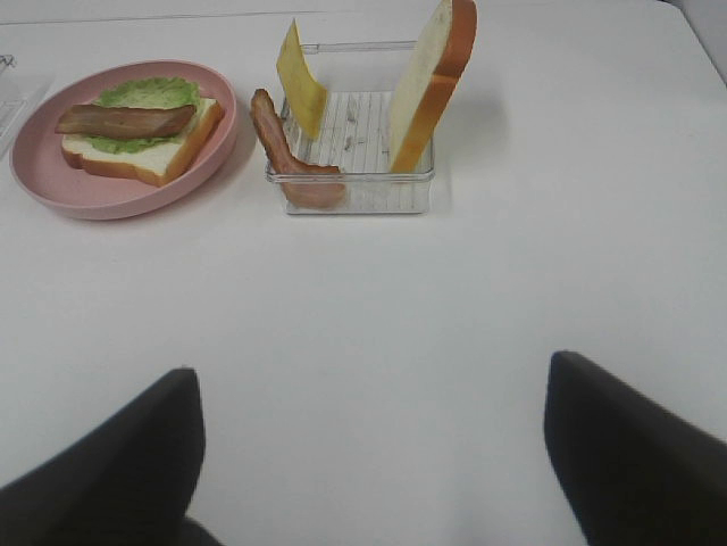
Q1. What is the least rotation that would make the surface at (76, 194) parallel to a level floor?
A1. 6 deg

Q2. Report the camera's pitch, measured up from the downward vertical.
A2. 38 deg

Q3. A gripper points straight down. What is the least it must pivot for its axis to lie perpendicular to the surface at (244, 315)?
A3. 0 deg

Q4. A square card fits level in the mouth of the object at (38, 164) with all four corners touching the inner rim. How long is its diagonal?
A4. 7.8 inches

